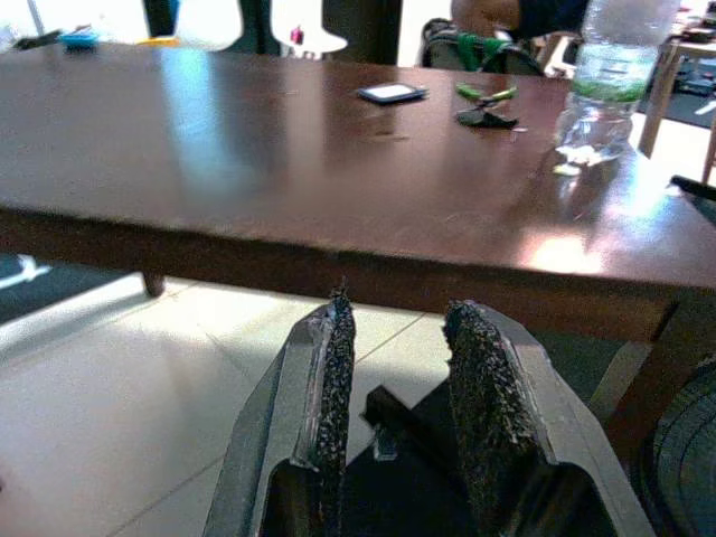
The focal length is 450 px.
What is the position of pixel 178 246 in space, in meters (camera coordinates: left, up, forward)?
(0.145, 0.016, 0.351)

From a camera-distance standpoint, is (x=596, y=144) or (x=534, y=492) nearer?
(x=534, y=492)

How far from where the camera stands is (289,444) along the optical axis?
6.8cm

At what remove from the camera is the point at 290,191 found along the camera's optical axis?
40.6cm

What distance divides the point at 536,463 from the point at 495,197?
1.198 feet

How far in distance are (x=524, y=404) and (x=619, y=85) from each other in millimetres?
471

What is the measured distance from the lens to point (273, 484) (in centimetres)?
6.5

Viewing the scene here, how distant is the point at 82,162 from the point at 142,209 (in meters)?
0.141

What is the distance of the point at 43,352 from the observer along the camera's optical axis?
3.504 ft

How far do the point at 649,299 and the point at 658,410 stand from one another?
126 mm

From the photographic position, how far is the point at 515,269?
32.2cm

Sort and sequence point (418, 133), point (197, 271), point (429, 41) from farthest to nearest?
point (429, 41) > point (418, 133) > point (197, 271)

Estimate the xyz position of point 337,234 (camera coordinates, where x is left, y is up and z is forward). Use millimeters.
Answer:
(20, 25, 346)

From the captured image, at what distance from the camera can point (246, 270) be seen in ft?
1.141

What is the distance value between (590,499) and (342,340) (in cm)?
5.1

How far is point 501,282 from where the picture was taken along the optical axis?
328mm

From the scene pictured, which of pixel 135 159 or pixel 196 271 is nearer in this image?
pixel 196 271

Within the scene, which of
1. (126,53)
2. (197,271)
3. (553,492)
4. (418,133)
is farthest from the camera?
(126,53)

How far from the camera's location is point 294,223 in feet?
1.175

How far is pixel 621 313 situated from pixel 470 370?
0.293m

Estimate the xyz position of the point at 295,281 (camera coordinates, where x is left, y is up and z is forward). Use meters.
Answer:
(0.052, -0.011, 0.349)

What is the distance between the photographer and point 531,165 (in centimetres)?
47.7
